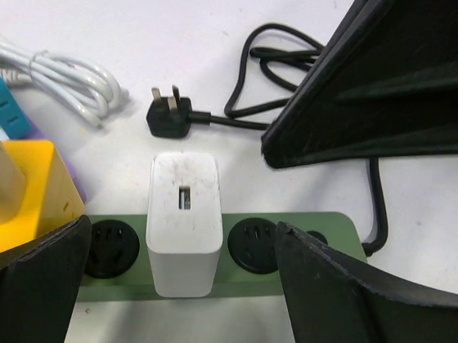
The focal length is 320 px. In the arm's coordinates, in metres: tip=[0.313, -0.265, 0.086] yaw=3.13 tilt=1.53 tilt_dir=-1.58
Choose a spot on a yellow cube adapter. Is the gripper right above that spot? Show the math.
Yellow cube adapter: at (10, 191)
Spot straight below the gripper: (182, 227)
Offset right in the picture ≈ -0.066 m
Offset up in the picture ≈ -0.004 m
Picture right, in the arm's axes = (cos(yaw), sin(yaw)) = (cos(3.13), sin(3.13)) = (-1.000, 0.012)
Picture up, in the arm's axes = (-sin(yaw), cos(yaw)) = (-0.012, -1.000)
Move = offset right · picture right + offset up · picture up = -0.066 · (-1.000, 0.012) + (-0.004) · (-0.012, -1.000) = (0.066, 0.003) m
Goal = tip + move = (0.313, -0.265) + (0.066, 0.003) = (0.379, -0.262) m
Length of the move = √(0.066² + 0.003²) = 0.066 m
Lined up (within 0.02 m)? 0.066 ≥ 0.02, so no
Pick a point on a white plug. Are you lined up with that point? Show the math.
White plug: at (184, 234)
Spot straight below the gripper: (182, 227)
Offset right in the picture ≈ 0.001 m
Offset up in the picture ≈ -0.012 m
Picture right, in the arm's axes = (cos(yaw), sin(yaw)) = (cos(3.13), sin(3.13)) = (-1.000, 0.012)
Picture up, in the arm's axes = (-sin(yaw), cos(yaw)) = (-0.012, -1.000)
Move = offset right · picture right + offset up · picture up = 0.001 · (-1.000, 0.012) + (-0.012) · (-0.012, -1.000) = (-0.001, 0.012) m
Goal = tip + move = (0.313, -0.265) + (-0.001, 0.012) = (0.312, -0.253) m
Length of the move = √((-0.001)² + 0.012²) = 0.012 m
Lined up (within 0.02 m)? 0.012 < 0.02, so yes
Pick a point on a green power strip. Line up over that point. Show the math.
Green power strip: at (233, 281)
Spot straight below the gripper: (182, 227)
Offset right in the picture ≈ 0.030 m
Offset up in the picture ≈ -0.008 m
Picture right, in the arm's axes = (cos(yaw), sin(yaw)) = (cos(3.13), sin(3.13)) = (-1.000, 0.012)
Picture up, in the arm's axes = (-sin(yaw), cos(yaw)) = (-0.012, -1.000)
Move = offset right · picture right + offset up · picture up = 0.030 · (-1.000, 0.012) + (-0.008) · (-0.012, -1.000) = (-0.030, 0.008) m
Goal = tip + move = (0.313, -0.265) + (-0.030, 0.008) = (0.283, -0.257) m
Length of the move = √((-0.030)² + 0.008²) = 0.031 m
Lined up already (within 0.02 m)? 0.031 ≥ 0.02, so no
